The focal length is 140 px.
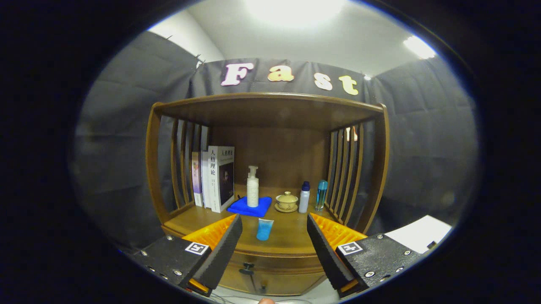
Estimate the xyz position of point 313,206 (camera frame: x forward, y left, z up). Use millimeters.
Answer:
(504, -160, -225)

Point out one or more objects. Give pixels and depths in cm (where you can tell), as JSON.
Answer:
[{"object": "drawer", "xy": [274, 274]}, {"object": "blue-green bottle", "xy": [321, 194], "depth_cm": 47.2}, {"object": "white pump bottle", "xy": [253, 185], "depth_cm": 47.7}, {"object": "blue cloth", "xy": [249, 206], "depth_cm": 47.0}, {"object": "wooden cabinet", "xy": [270, 253], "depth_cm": 24.0}, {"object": "lidded cup", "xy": [287, 201], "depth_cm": 45.7}]

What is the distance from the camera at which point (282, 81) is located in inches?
31.52

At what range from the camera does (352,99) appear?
0.768 m

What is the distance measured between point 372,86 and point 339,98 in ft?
3.374

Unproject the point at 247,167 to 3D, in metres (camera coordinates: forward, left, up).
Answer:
(0.576, 0.107, -0.050)

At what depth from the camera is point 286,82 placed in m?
0.798

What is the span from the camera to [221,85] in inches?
32.69

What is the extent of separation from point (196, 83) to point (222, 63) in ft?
0.967

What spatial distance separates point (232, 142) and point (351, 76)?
1035mm

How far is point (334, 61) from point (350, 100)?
42.40 inches

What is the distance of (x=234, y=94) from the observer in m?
0.221

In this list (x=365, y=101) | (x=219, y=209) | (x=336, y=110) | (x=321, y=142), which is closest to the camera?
(x=336, y=110)

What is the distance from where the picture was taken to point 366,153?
31.09 inches

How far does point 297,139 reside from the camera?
0.552 metres

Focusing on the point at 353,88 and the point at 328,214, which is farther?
the point at 353,88

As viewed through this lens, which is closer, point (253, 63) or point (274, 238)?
point (274, 238)

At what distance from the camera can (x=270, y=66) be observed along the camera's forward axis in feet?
2.652
